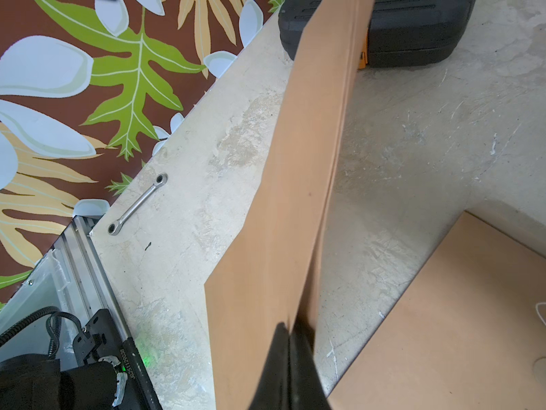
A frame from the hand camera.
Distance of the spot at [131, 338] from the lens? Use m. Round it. 0.36 meters
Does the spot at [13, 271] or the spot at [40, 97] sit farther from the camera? the spot at [13, 271]
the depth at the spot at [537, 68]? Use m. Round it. 0.25 meters
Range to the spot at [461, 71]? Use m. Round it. 0.28 meters
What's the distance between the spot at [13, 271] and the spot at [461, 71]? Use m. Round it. 0.81 meters
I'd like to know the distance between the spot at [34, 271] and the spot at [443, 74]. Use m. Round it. 0.77 meters
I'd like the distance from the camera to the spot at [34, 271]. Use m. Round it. 0.48 meters
